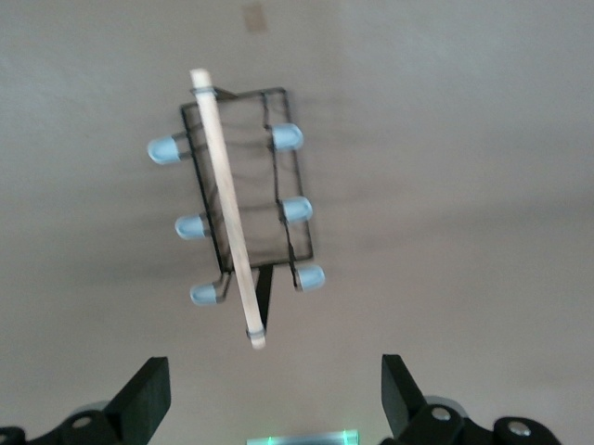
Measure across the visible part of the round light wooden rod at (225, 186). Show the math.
Actual size ≈ 25.5 cm
Edge pixels: (199, 69), (261, 348)
Size in the image = √((261 − 199)² + (348 − 69)²) = 286 px
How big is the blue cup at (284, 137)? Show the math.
Actual size ≈ 2.6 cm
Edge pixels: (273, 137), (303, 137)
Size in the image = 303 − 273 = 30 px
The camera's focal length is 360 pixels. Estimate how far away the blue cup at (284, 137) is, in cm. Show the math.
Distance from the camera = focal length × actual size ÷ size in the image = 360 × 2.6 ÷ 30 = 31.2 cm
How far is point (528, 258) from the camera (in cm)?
51.9
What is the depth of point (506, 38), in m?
0.428
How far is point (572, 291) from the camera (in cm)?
53.7
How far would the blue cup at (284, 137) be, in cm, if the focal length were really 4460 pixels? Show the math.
Distance from the camera = focal length × actual size ÷ size in the image = 4460 × 2.6 ÷ 30 = 386.5 cm
